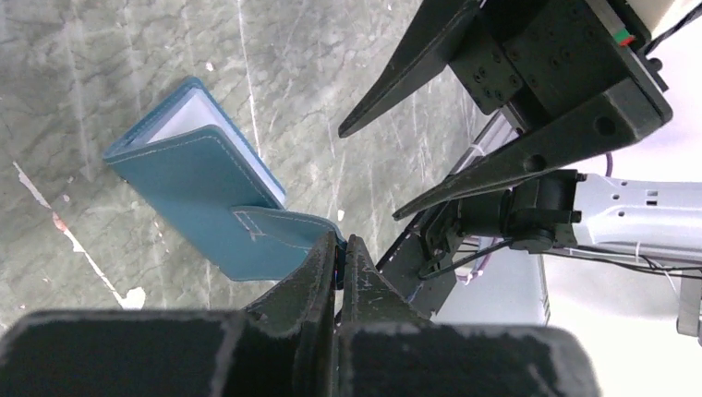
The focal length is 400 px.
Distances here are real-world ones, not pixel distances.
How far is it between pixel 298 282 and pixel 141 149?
13.3cm

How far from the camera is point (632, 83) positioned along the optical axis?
0.442ft

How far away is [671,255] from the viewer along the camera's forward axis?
66.5cm

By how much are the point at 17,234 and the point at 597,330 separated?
124.1 centimetres

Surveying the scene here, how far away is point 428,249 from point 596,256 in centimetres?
45.6

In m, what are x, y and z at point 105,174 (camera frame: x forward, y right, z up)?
(0.209, -0.127, 0.013)

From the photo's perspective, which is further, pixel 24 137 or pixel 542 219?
pixel 542 219

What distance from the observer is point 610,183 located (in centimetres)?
39.7

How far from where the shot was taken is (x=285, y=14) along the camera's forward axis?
11.67 inches

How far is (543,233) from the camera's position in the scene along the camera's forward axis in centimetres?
42.0

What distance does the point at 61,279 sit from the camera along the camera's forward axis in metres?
0.195

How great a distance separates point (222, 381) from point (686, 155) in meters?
0.766

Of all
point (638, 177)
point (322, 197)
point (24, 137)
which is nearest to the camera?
point (24, 137)

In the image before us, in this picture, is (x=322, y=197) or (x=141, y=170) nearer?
(x=141, y=170)

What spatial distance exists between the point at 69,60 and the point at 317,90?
0.562ft

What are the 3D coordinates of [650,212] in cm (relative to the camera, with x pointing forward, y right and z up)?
(36.4, 28.2, -1.3)

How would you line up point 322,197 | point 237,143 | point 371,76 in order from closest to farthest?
1. point 237,143
2. point 322,197
3. point 371,76

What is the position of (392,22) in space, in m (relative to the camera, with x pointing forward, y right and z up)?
(0.404, 0.042, 0.180)

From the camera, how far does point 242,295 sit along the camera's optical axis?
276 millimetres

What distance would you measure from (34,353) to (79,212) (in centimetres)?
20.0

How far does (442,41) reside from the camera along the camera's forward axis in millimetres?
177

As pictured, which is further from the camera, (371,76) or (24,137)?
(371,76)

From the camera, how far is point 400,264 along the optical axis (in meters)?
0.425
